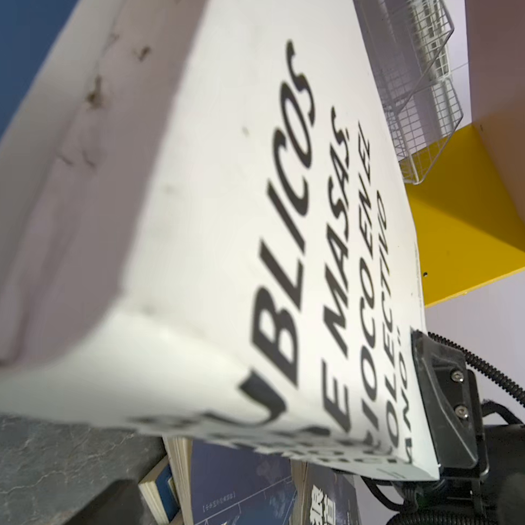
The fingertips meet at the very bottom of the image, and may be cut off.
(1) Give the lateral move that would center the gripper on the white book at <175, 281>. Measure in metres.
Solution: Something like 0.015 m to the left.
